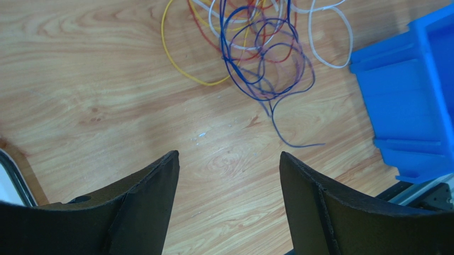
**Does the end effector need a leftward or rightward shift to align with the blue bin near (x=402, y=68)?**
right

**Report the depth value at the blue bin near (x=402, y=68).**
302 mm

